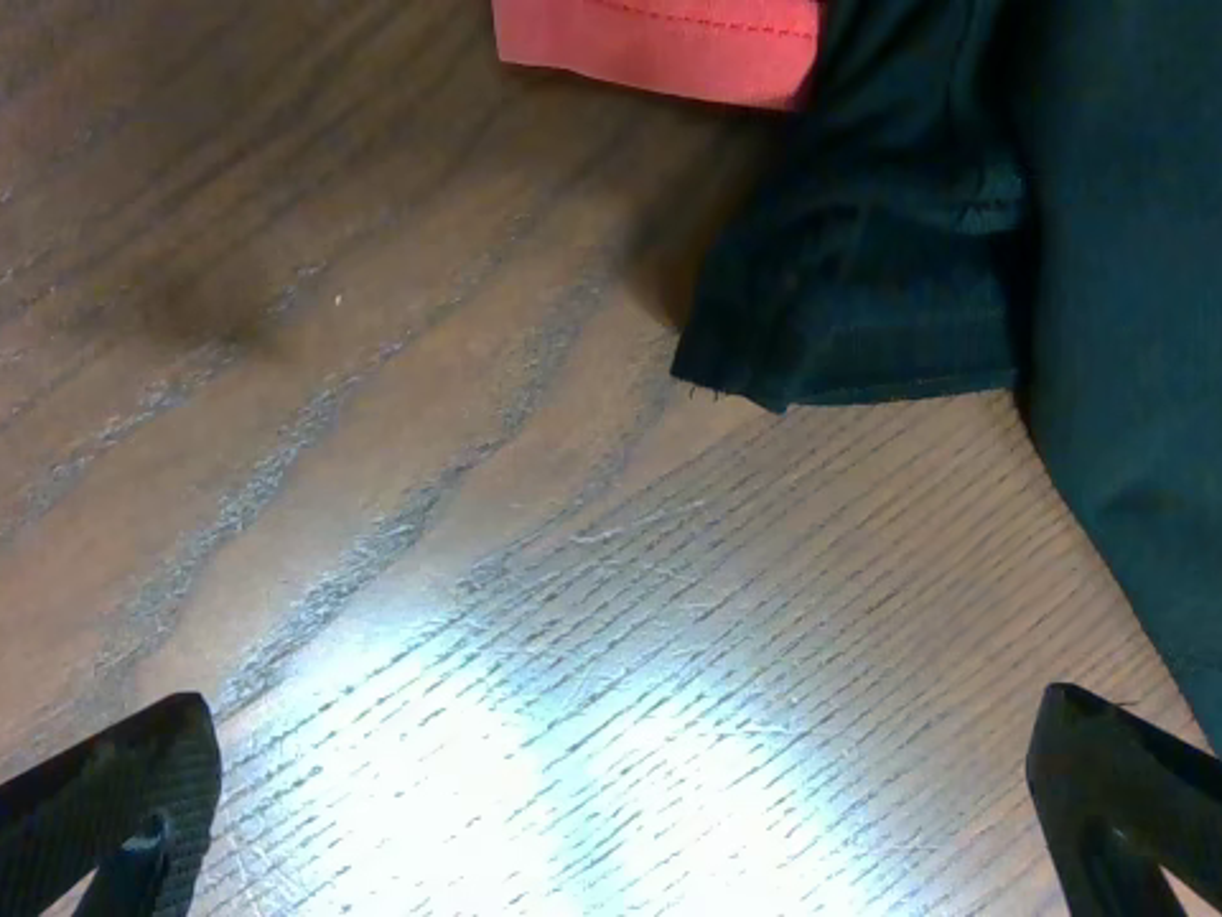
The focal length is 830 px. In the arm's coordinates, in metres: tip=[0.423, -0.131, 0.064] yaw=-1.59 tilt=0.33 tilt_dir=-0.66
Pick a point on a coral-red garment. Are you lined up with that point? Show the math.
Coral-red garment: at (706, 49)
Going straight down, the gripper lands at: (543, 565)
Error right in the image: about 0.026 m
Error up in the image: about 0.096 m
Image right, in the arm's axes = (cos(yaw), sin(yaw)) = (cos(-1.59), sin(-1.59)) = (-0.019, -1.000)
Image up, in the arm's axes = (-sin(yaw), cos(yaw)) = (1.000, -0.019)
Move = error right * image right + error up * image up = 0.026 * (-0.019, -1.000) + 0.096 * (1.000, -0.019) = (0.096, -0.028) m
New position = tip + move = (0.423, -0.131) + (0.096, -0.028) = (0.519, -0.159) m
Length of the move = sqrt(0.096^2 + (-0.028)^2) = 0.100 m
Lined up (within 0.02 m)? 0.100 >= 0.02, so no
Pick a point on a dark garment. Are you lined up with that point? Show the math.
Dark garment: at (1220, 118)
Going straight down, the gripper lands at: (543, 565)
Error right in the image: about 0.115 m
Error up in the image: about 0.085 m
Image right, in the arm's axes = (cos(yaw), sin(yaw)) = (cos(-1.59), sin(-1.59)) = (-0.019, -1.000)
Image up, in the arm's axes = (-sin(yaw), cos(yaw)) = (1.000, -0.019)
Move = error right * image right + error up * image up = 0.115 * (-0.019, -1.000) + 0.085 * (1.000, -0.019) = (0.083, -0.117) m
New position = tip + move = (0.423, -0.131) + (0.083, -0.117) = (0.506, -0.248) m
Length of the move = sqrt(0.083^2 + (-0.117)^2) = 0.143 m
Lined up (within 0.02 m)? 0.143 >= 0.02, so no
